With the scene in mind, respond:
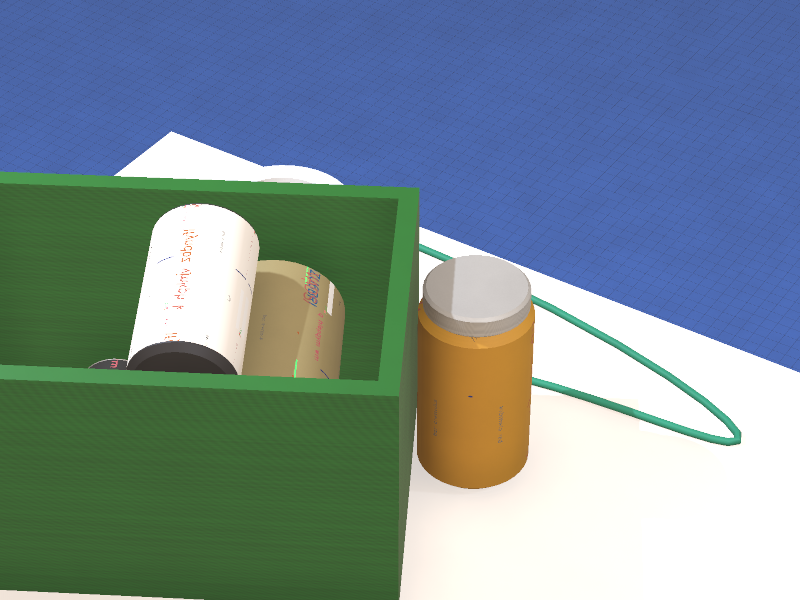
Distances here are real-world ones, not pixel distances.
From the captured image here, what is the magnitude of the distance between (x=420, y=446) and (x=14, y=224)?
0.970 feet

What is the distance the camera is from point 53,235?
1.431 m

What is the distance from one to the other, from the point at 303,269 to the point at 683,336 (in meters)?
0.306

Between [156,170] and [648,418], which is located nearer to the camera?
[648,418]

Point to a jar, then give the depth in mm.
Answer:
(474,371), 1367 mm

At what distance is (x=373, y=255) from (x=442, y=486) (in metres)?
0.155

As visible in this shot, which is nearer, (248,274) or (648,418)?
(248,274)

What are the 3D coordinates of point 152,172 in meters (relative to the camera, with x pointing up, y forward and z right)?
(0.097, 1.712, -0.189)

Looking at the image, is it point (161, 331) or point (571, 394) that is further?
point (571, 394)

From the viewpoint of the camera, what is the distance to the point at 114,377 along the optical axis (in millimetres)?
1260

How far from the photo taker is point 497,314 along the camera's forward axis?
135.0 centimetres

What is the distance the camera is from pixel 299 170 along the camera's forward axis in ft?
5.486

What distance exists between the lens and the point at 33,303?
146.7 cm

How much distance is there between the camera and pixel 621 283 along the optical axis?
2.833m

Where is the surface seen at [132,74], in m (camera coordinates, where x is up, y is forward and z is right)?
(0.324, 3.214, -0.384)

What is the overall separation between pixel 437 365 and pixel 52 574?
0.872 ft

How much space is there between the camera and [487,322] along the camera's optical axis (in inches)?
53.05

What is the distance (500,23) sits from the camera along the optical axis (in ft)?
10.905
